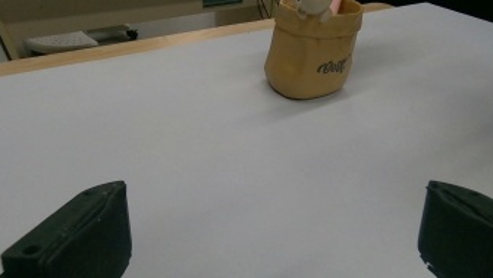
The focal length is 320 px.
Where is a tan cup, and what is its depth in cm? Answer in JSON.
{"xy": [310, 55], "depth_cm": 28.0}
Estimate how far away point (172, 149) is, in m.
0.250
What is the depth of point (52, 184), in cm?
21.7
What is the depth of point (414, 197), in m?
0.219
